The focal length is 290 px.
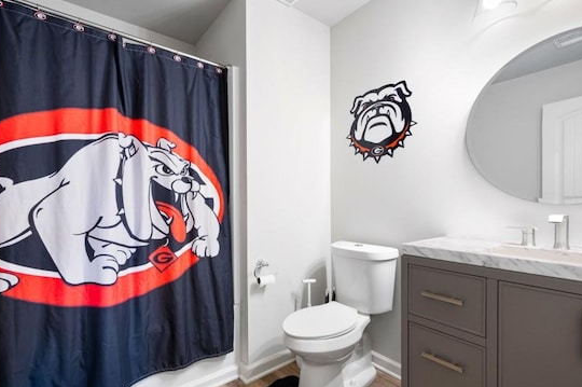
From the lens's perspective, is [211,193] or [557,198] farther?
[211,193]

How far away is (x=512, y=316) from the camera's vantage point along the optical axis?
105cm

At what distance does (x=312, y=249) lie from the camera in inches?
86.7

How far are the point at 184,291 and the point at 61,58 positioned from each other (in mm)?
1348

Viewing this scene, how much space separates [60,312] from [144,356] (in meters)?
0.49

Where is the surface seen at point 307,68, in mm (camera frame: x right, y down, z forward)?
(120, -949, 2224)

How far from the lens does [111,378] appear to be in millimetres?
1332

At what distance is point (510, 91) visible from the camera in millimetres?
1477

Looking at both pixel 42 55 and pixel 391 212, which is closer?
pixel 42 55

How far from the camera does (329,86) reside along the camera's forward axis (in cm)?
236

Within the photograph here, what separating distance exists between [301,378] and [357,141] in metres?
1.60

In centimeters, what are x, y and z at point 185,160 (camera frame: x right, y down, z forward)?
(-64, -20, 171)

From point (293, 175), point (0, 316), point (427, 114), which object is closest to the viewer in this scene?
point (0, 316)

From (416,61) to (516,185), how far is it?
92 centimetres

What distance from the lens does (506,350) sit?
3.49ft

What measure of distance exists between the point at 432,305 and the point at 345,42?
1.93 meters

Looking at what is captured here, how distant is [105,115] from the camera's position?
144 centimetres

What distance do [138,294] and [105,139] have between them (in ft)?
2.73

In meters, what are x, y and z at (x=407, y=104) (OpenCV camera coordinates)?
(0.73, -0.56, 1.87)

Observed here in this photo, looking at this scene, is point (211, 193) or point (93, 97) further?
point (211, 193)

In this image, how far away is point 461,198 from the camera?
1620 millimetres

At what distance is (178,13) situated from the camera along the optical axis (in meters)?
2.17

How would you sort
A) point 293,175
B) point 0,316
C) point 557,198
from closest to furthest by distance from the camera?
1. point 0,316
2. point 557,198
3. point 293,175
